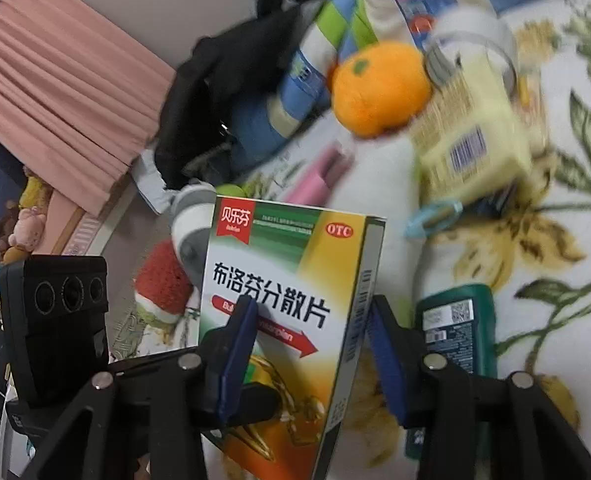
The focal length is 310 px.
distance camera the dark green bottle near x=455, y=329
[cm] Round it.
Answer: ~15 centimetres.
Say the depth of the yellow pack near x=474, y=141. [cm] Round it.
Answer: ~15 centimetres.
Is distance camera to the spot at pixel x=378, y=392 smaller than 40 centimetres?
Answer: Yes.
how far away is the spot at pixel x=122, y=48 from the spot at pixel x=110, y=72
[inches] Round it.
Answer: ~7 inches.
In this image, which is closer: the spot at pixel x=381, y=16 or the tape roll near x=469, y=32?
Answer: The tape roll near x=469, y=32.
